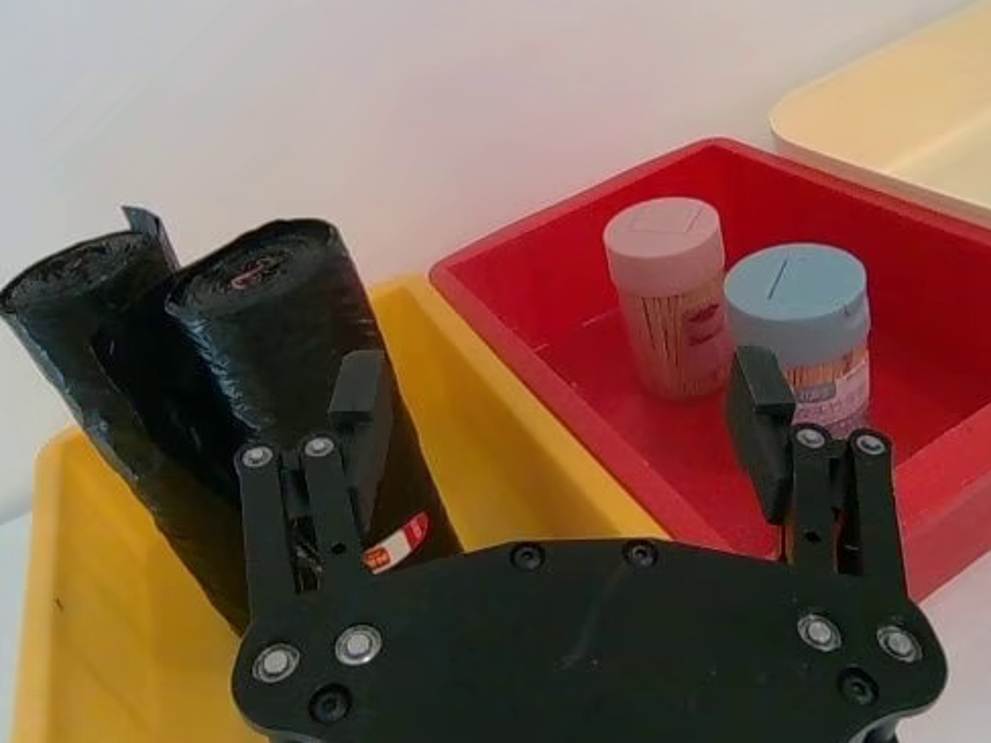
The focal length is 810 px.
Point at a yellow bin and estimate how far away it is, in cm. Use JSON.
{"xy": [64, 664], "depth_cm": 24.4}
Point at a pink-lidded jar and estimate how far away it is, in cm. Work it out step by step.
Pixel: (666, 300)
Opposite edges: (657, 198), (685, 397)
Apparent span = √((685 - 657)² + (397 - 198)²) = 201 px
Actual span ≈ 9.1 cm
Depth = focal length × actual span / apparent span = 810 × 9.1 / 201 = 36.7 cm
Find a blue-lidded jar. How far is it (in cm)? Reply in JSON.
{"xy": [798, 328], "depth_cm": 27.2}
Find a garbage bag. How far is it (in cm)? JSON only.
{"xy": [281, 328], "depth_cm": 19.5}
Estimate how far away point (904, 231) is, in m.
0.34
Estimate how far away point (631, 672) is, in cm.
9.6
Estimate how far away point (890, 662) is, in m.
0.10
